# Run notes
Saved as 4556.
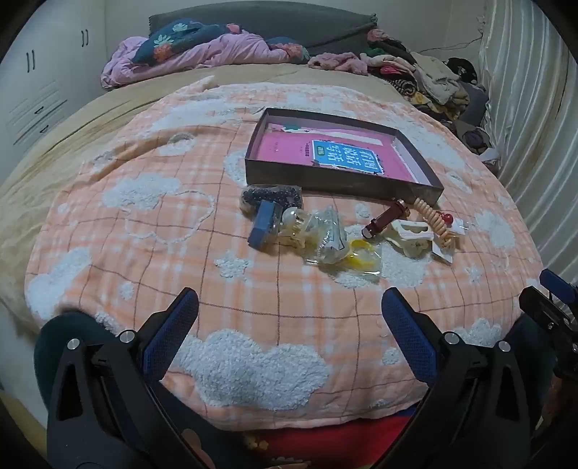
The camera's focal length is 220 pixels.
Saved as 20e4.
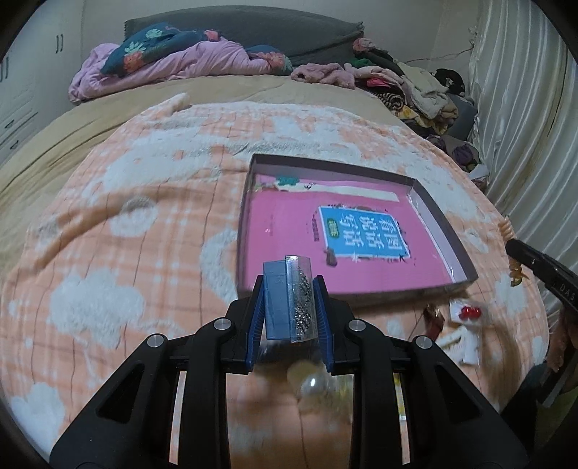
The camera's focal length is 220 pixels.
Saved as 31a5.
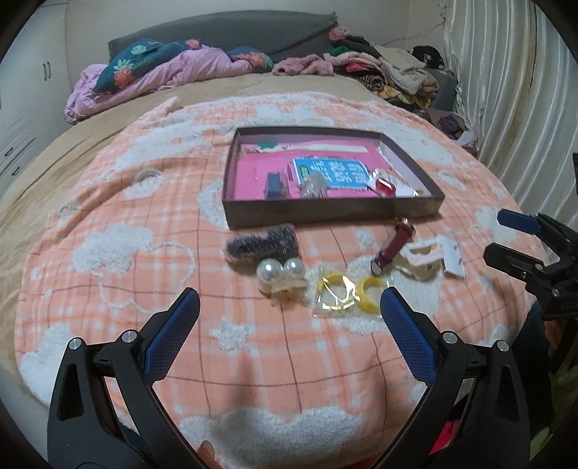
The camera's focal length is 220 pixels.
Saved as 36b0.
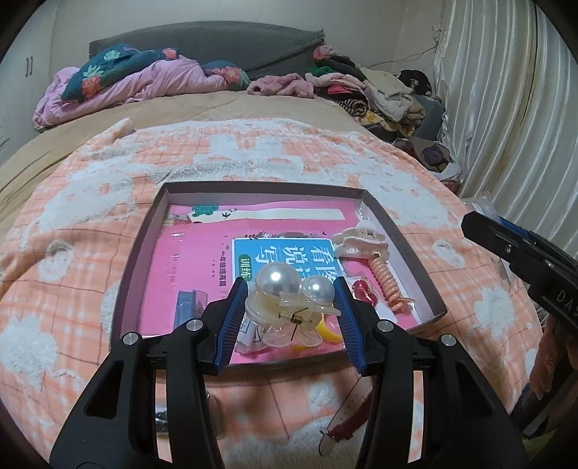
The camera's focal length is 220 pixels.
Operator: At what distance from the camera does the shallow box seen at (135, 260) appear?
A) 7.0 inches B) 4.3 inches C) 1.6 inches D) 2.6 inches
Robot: A)
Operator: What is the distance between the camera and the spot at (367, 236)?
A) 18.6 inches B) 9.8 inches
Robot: B)
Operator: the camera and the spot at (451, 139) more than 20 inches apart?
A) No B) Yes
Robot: B)
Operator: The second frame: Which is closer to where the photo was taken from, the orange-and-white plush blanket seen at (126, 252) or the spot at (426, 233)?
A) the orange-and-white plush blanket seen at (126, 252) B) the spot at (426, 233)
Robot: A)
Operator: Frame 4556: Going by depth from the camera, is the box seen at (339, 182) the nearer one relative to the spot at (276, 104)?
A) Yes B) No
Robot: A)
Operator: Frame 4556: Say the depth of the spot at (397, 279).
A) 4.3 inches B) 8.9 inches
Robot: B)
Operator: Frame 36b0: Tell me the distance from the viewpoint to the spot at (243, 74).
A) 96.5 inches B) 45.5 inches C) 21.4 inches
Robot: B)
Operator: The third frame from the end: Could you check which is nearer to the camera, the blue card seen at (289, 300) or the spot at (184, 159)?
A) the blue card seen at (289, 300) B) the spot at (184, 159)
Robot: A)
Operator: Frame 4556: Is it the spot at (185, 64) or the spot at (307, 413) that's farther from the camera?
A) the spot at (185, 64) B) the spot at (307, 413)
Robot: A)
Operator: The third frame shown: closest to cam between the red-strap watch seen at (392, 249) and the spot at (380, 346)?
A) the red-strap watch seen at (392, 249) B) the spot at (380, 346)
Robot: B)
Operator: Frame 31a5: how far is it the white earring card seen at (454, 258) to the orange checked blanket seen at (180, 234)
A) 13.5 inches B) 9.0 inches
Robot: A)
